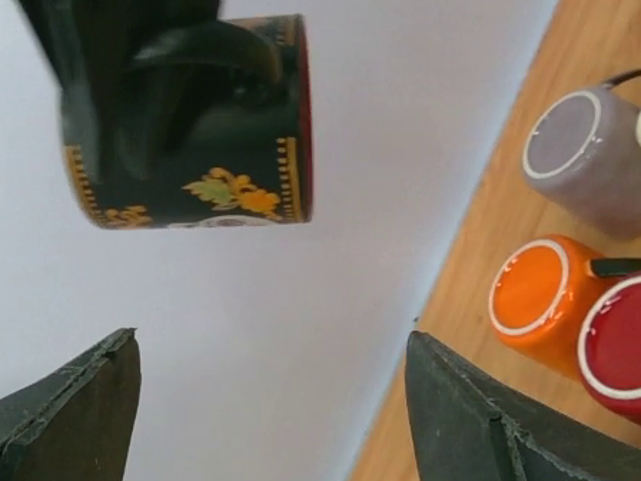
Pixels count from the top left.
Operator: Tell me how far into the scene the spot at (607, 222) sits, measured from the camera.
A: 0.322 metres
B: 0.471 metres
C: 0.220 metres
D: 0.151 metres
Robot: B: 0.471 metres
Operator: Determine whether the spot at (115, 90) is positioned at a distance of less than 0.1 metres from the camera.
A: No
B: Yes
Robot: A: No
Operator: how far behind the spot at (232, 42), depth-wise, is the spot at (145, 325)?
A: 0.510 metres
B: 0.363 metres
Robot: B: 0.363 metres
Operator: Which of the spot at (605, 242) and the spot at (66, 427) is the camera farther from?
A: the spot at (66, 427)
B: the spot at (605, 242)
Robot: B: the spot at (605, 242)
